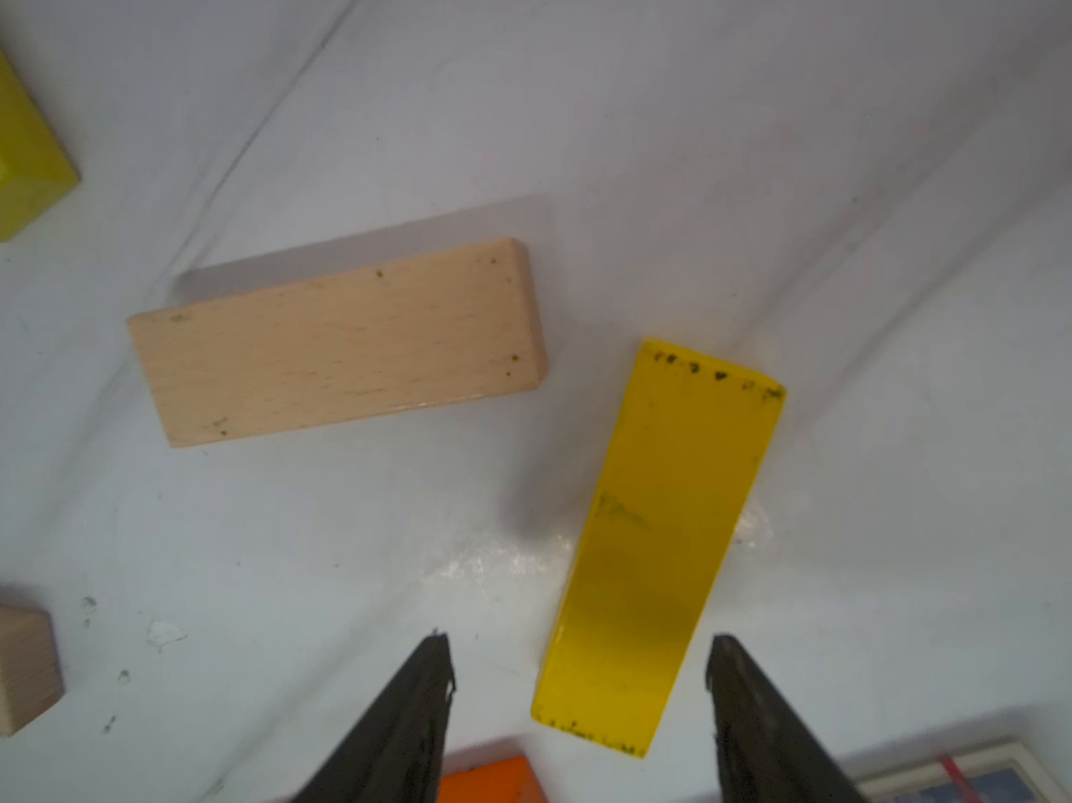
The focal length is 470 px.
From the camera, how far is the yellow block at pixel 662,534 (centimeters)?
About 10.0 centimeters from the camera.

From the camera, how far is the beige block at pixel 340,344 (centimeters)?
About 10.1 centimeters from the camera.

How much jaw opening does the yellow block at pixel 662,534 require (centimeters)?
roughly 3.0 centimeters

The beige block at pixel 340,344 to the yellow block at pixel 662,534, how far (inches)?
3.1 inches or so.

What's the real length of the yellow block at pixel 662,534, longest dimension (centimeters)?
8.8 centimeters.

